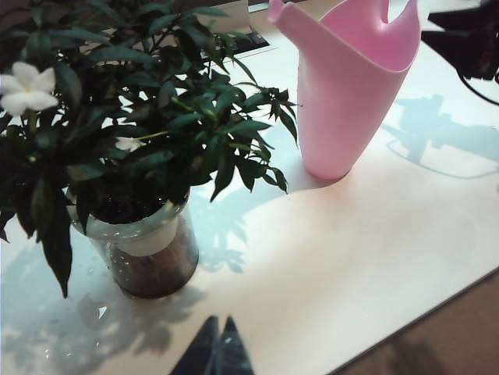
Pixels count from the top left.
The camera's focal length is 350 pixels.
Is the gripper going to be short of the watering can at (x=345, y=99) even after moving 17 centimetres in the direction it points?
yes
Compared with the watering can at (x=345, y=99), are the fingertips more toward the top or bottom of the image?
bottom
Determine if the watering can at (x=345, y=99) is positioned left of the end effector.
no
